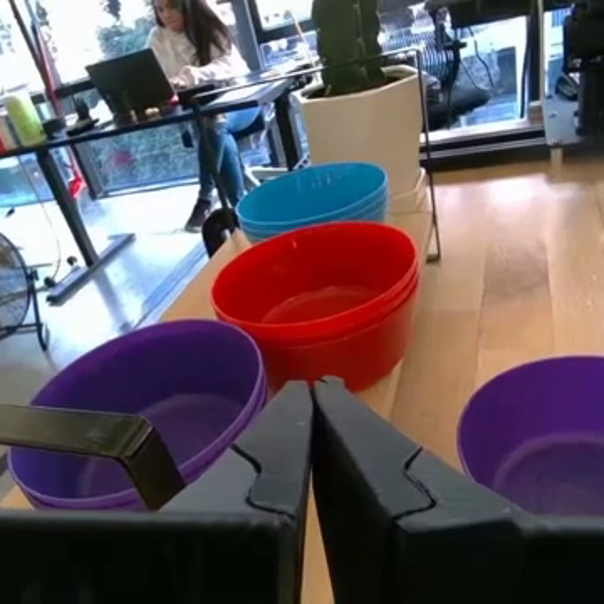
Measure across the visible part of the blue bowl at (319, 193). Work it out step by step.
Actual span ≈ 12.2 cm
Edges: (237, 210), (387, 181)
Span in pixels = √((387 - 237)² + (210 - 181)²) = 153 px
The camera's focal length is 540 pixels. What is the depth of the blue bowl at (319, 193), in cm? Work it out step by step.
Depth = focal length × actual span / span in pixels = 540 × 12.2 / 153 = 43.1 cm
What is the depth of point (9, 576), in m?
0.035
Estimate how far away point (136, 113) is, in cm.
242.6
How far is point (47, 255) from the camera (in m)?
3.400
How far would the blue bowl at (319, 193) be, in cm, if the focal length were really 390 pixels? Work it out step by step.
Depth = focal length × actual span / span in pixels = 390 × 12.2 / 153 = 31.1 cm
